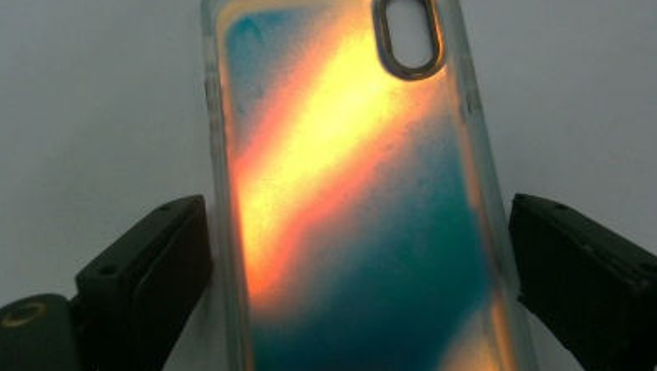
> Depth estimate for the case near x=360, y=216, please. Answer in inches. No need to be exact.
The camera is 3 inches from the case near x=360, y=216.
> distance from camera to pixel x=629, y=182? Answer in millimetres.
108 millimetres, roughly.
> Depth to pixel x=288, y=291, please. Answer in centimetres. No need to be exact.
Somewhere near 8 centimetres.
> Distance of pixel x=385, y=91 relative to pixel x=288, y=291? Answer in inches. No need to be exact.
My estimate is 2 inches.
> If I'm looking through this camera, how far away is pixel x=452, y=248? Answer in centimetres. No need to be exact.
8 centimetres from the camera.
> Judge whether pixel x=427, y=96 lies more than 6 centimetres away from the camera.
yes
